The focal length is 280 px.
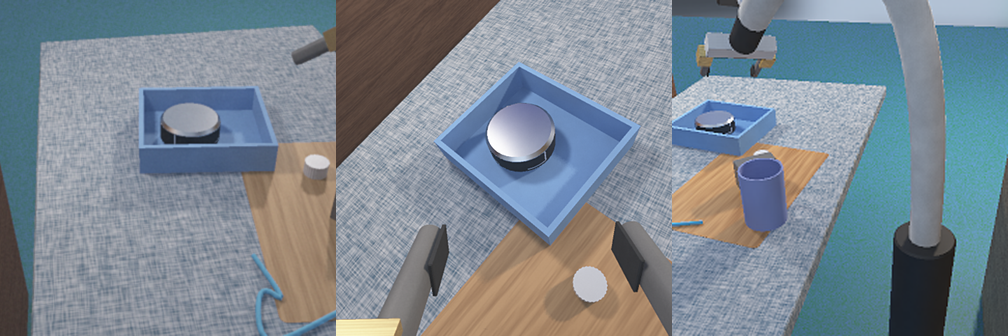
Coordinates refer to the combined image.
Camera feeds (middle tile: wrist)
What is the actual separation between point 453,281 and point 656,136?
0.960ft

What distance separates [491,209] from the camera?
333 millimetres

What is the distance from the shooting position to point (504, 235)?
12.47 inches

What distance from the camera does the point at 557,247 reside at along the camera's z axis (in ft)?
0.98

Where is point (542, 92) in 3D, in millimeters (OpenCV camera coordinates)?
(54, -103, 380)

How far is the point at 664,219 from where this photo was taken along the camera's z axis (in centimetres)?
29.1

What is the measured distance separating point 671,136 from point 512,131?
193 millimetres

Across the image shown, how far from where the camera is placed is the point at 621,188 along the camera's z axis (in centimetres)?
31.5

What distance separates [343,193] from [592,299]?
1.110 feet

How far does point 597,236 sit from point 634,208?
0.174 ft

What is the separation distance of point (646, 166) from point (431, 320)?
29.2 centimetres

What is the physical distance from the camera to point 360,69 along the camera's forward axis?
1.630 ft

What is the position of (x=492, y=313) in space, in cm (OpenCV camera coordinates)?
(-1.1, 14.7, 28.2)

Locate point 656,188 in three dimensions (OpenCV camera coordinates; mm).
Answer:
(172, 23, 307)

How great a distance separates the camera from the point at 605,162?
0.946ft

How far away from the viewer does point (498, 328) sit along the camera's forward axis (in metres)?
0.28

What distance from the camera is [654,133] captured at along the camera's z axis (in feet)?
1.11
